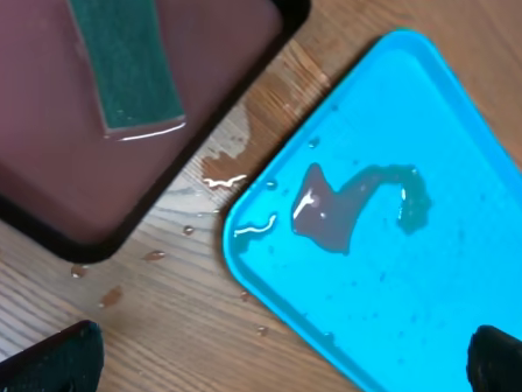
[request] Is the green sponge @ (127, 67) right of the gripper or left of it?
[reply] Confirmed: left.
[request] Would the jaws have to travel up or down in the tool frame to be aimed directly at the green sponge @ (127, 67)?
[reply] It's up.
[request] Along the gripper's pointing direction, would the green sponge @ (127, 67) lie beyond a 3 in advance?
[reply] Yes
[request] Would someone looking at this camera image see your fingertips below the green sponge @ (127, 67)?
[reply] Yes.
